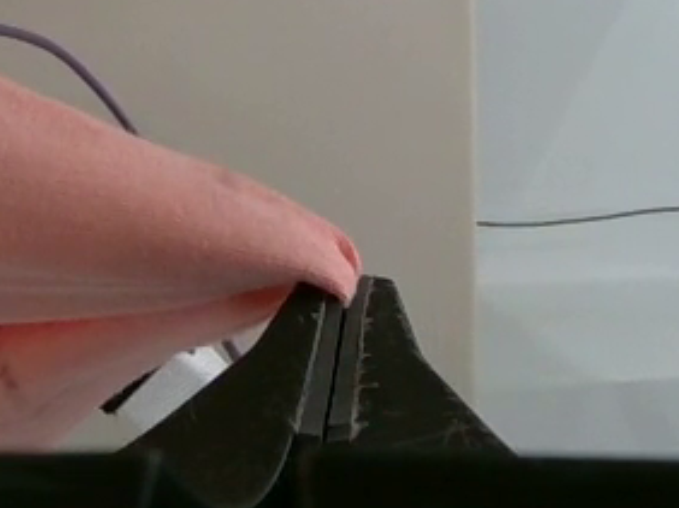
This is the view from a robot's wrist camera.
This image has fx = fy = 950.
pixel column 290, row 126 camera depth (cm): 83.3
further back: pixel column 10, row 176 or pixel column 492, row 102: pixel column 492, row 102
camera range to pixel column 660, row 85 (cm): 157.0
